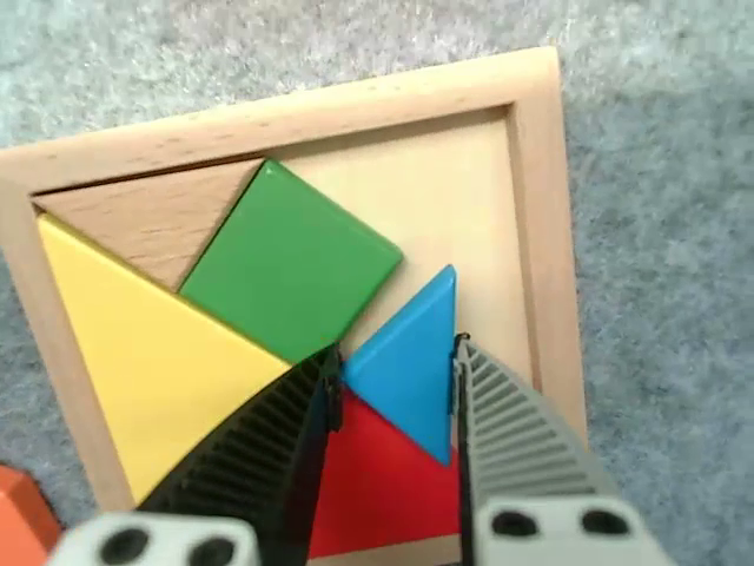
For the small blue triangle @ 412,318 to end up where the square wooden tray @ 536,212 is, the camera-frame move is 2.7 cm to the right, 2.3 cm up and 0.2 cm forward.
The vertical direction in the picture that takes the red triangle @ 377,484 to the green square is up.
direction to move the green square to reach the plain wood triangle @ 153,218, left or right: left
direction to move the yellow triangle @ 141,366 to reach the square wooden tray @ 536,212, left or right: right
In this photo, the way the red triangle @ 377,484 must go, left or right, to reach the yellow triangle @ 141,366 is left.
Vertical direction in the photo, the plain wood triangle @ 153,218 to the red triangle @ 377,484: down.
